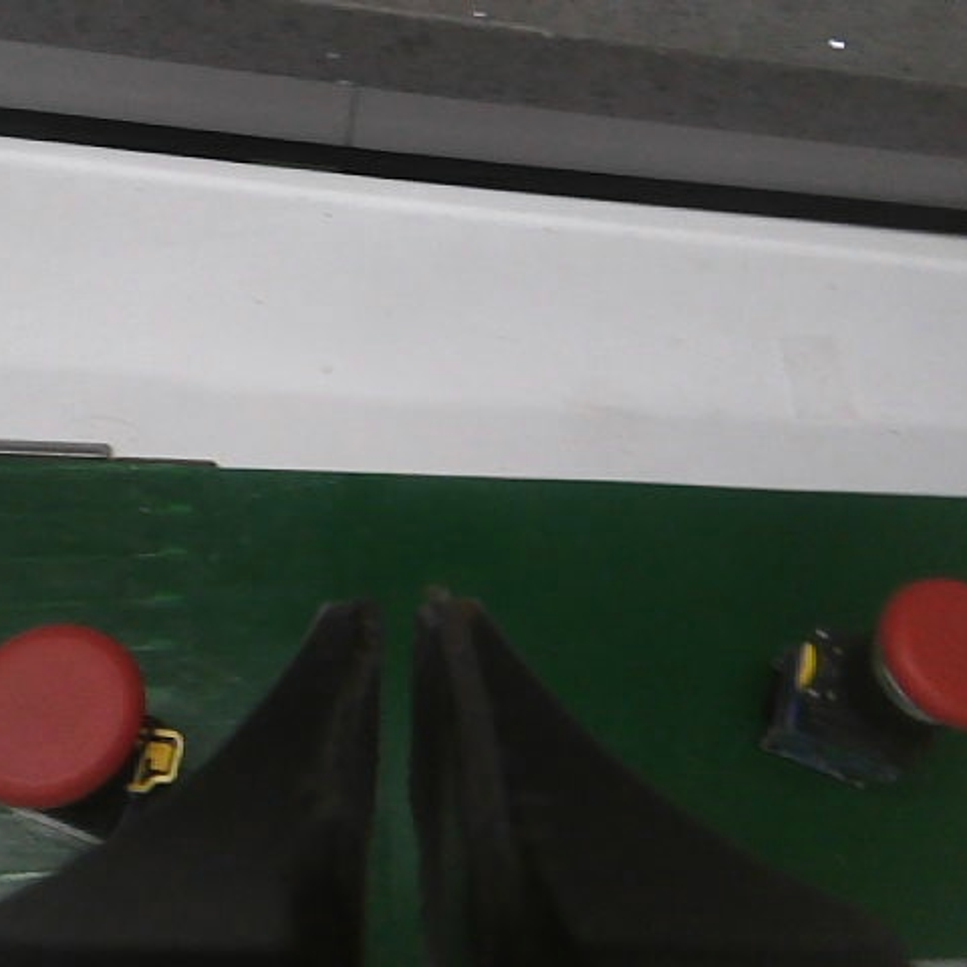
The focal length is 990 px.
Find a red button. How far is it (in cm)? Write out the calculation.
Pixel: (49, 710)
Edges: (49, 625), (49, 806)
Span in the image = 806 - 625 = 181 px
Physical span ≈ 3.8 cm
Distance from the camera = focal length × physical span / span in the image = 990 × 3.8 / 181 = 20.8 cm
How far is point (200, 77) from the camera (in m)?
0.443
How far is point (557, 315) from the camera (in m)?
0.456
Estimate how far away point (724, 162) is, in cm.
48.2
